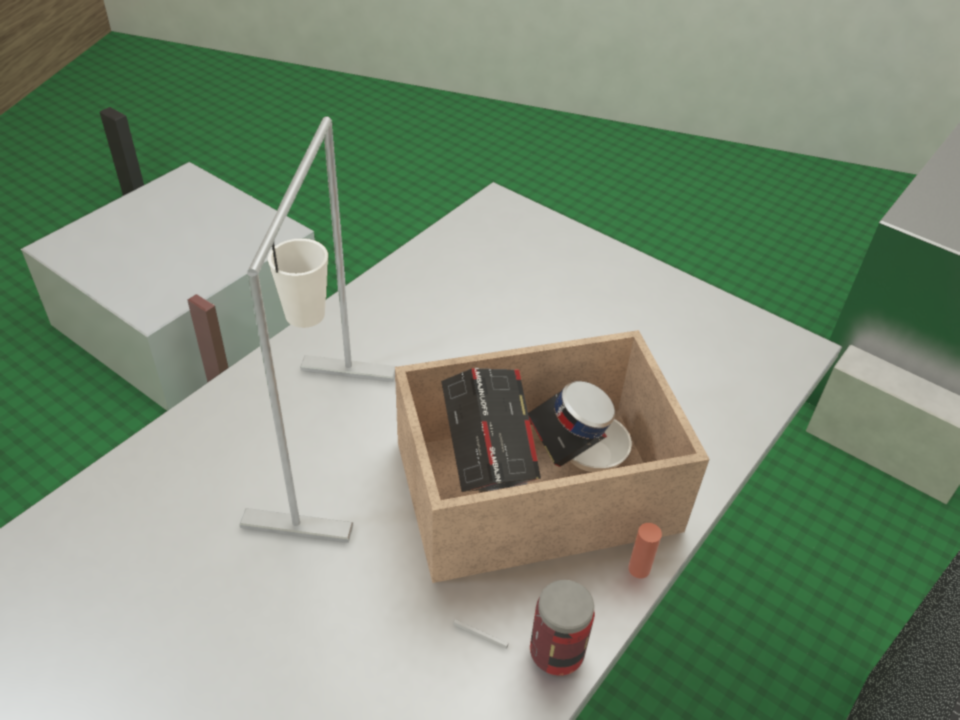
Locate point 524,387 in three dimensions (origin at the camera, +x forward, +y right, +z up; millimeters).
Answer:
(1407, 69, -42)

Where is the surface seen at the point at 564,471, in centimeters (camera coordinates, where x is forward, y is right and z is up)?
(141.0, 13.1, -17.3)

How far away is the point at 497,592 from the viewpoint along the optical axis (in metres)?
1.259

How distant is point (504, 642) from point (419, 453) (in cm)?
27.2

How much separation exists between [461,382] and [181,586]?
1.559 ft

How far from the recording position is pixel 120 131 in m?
3.043

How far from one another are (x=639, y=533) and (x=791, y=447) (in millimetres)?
1509

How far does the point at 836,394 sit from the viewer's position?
248.5 centimetres

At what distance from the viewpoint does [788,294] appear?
10.051ft

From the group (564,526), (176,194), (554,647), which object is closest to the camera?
(554,647)

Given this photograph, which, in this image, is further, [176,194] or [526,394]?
[176,194]

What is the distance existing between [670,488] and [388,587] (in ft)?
1.349

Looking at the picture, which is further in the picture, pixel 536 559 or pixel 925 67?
pixel 925 67

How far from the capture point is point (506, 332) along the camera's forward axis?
1.634 m

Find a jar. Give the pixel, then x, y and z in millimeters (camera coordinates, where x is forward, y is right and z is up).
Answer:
[562, 627], at (1093, 99, -321)

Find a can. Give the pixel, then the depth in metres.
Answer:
(584, 410), 1.300 metres

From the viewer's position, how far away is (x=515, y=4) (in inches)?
142.08

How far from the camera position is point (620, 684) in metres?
2.061

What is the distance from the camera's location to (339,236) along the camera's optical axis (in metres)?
1.346
